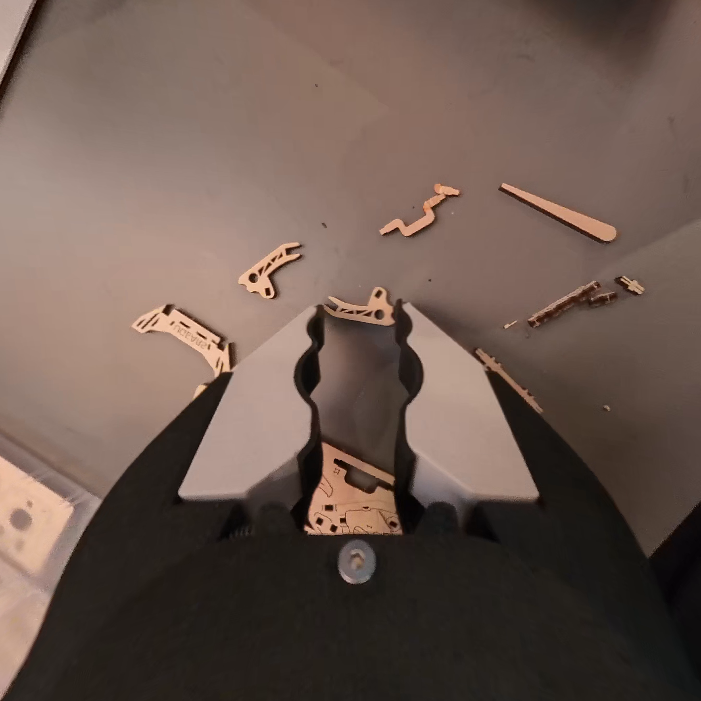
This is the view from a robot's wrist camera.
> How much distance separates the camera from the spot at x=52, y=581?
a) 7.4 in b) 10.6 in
a
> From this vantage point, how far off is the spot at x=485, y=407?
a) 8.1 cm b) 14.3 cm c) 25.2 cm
a
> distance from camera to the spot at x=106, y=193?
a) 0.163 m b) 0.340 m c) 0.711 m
a
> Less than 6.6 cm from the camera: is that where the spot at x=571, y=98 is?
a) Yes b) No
b
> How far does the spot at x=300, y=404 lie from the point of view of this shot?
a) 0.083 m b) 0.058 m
a
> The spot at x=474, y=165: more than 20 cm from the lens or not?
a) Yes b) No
b
